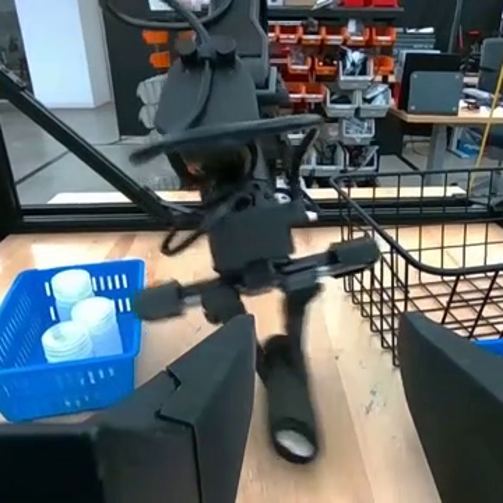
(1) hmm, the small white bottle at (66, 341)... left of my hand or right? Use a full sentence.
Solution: In the photo, the small white bottle at (66, 341) is found to the left of the gripper.
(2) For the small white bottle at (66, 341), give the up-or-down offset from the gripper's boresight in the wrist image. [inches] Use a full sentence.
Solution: In the end effector frame, the vertical misalignment between the approach axis and the small white bottle at (66, 341) is 4.6 inches down.
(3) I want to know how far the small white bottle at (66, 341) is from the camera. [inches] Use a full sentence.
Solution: From the viewpoint of this photo, the small white bottle at (66, 341) is 12.7 inches away.
